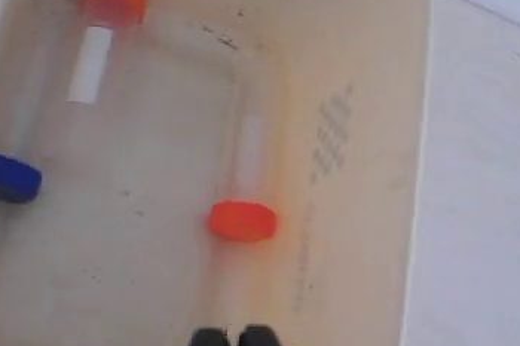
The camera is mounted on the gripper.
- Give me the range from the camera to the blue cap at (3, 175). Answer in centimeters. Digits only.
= 33.9
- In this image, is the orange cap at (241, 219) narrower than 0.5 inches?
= no
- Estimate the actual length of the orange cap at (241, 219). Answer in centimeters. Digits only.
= 3.7
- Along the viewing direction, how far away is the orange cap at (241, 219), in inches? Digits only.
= 14.8
